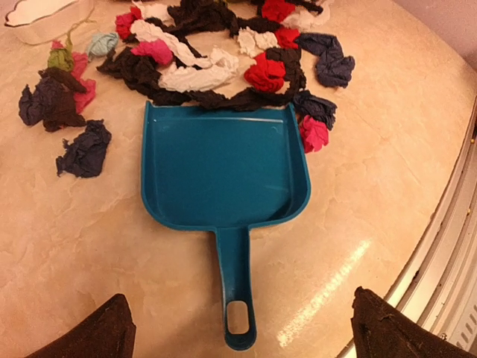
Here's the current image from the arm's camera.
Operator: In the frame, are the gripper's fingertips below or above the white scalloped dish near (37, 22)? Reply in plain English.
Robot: The gripper's fingertips appear below the white scalloped dish near (37, 22) in the frame.
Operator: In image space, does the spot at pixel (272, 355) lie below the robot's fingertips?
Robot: Yes.
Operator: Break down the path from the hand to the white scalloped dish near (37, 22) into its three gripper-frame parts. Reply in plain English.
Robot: It's 24 cm left, 16 cm up and 21 cm forward.
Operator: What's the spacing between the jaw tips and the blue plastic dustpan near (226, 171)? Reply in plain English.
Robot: 12 cm, roughly.
